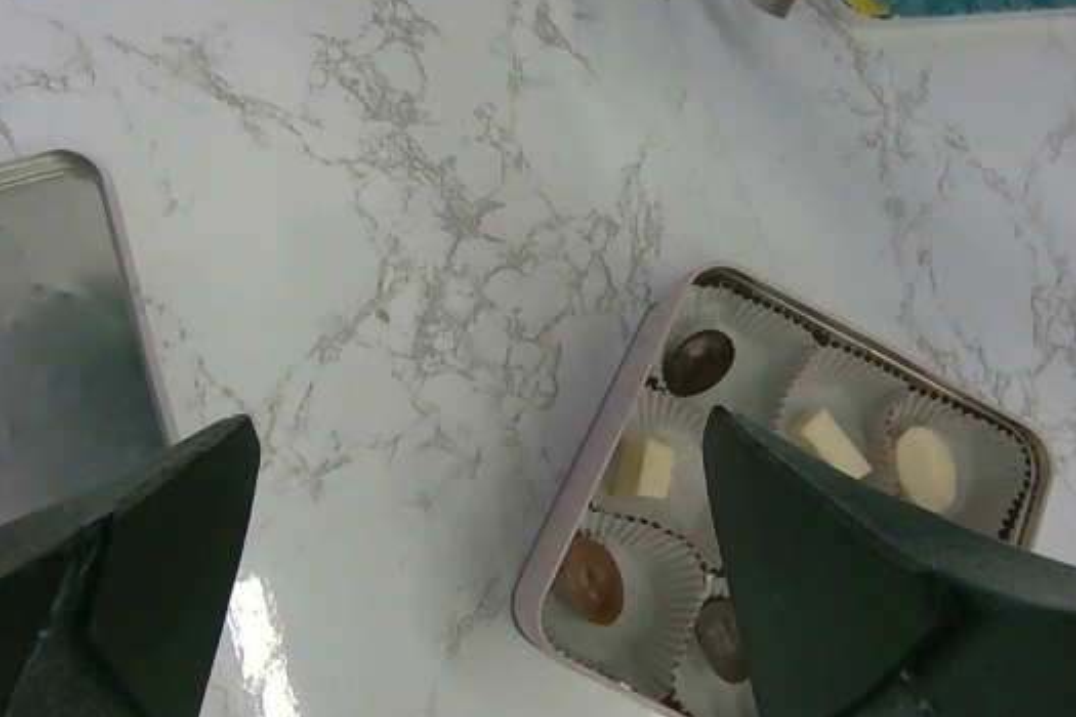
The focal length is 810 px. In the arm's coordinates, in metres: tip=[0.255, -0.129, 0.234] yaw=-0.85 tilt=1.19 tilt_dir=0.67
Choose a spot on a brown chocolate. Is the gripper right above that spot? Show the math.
Brown chocolate: pixel (699, 361)
Spot straight below the gripper: (429, 524)
Offset right in the picture ≈ 0.123 m
Offset up in the picture ≈ 0.072 m
Picture right, in the arm's axes = (cos(yaw), sin(yaw)) = (cos(-0.85), sin(-0.85)) = (0.660, -0.751)
Picture up, in the arm's axes = (-sin(yaw), cos(yaw)) = (0.751, 0.660)
Move = offset right × picture right + offset up × picture up = 0.123 × (0.660, -0.751) + 0.072 × (0.751, 0.660) = (0.135, -0.045) m
Target = tip + move = (0.255, -0.129) + (0.135, -0.045) = (0.390, -0.174) m
Distance to move = √(0.135² + (-0.045)²) = 0.142 m
Lined up (within 0.02 m)? 0.142 ≥ 0.02, so no
